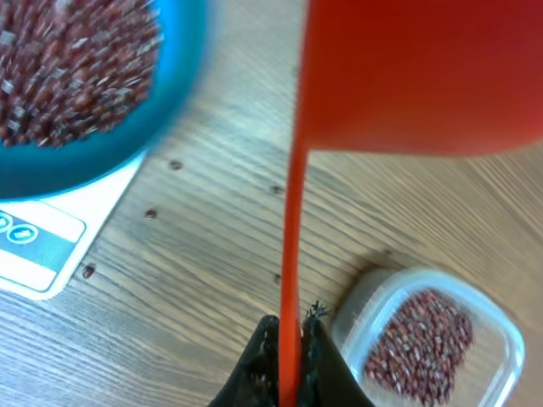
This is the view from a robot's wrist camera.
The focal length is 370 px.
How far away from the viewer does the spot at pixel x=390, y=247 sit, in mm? The spot at pixel x=390, y=247 sits about 326 mm away.
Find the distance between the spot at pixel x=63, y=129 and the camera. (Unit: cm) I'd estimate 20.5 cm.
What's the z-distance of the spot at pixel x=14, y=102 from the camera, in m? 0.195 m, roughly.
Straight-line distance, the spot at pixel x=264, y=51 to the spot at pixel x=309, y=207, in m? Close to 0.125 m.
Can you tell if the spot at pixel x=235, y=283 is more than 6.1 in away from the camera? yep
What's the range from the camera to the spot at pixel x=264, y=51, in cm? It's roughly 27.2 cm from the lens.
